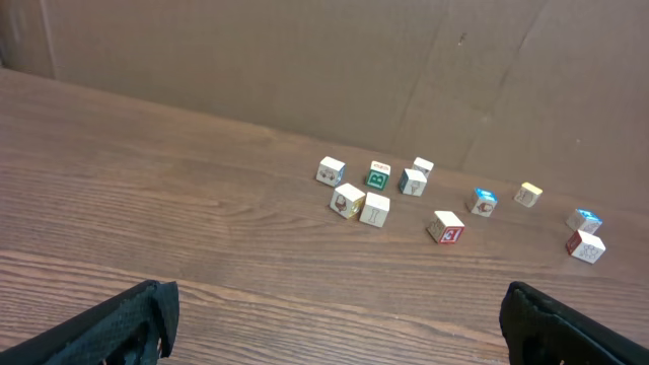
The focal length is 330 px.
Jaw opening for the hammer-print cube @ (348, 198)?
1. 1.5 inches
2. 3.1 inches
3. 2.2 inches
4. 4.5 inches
1

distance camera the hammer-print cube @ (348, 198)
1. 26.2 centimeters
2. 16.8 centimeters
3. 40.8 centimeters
3

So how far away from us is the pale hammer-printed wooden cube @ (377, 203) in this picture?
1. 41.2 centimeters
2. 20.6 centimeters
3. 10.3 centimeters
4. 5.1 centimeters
1

